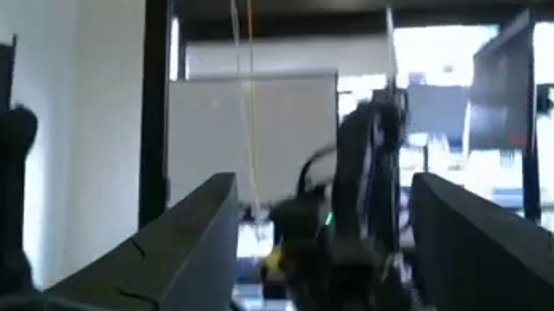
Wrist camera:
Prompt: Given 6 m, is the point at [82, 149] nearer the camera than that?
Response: yes

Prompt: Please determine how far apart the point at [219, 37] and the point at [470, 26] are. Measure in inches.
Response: approximately 65.4 in

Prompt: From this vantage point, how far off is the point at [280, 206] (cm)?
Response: approximately 52.4 cm

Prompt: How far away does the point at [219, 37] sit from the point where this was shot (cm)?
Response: approximately 343.5 cm

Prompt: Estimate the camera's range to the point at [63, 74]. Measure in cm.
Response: approximately 351.6 cm

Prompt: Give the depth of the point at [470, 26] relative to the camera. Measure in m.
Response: approximately 3.335 m

